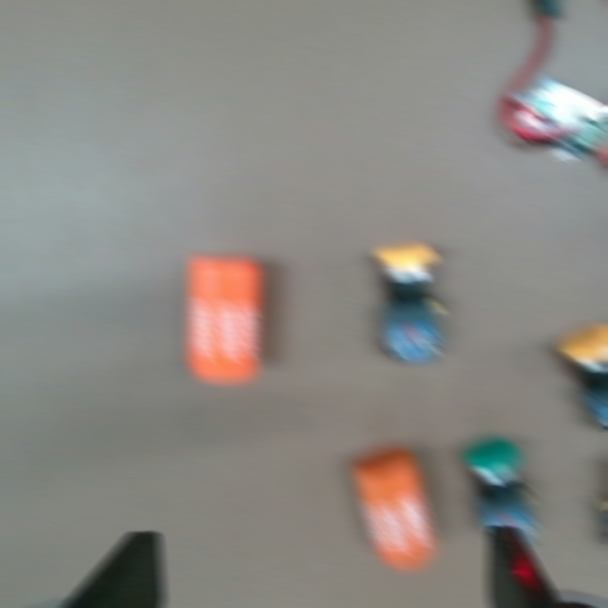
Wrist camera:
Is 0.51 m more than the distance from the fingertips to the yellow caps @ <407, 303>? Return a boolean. true
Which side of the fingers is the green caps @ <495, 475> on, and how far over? 0.108 m to the right
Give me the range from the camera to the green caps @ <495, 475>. 0.411 m
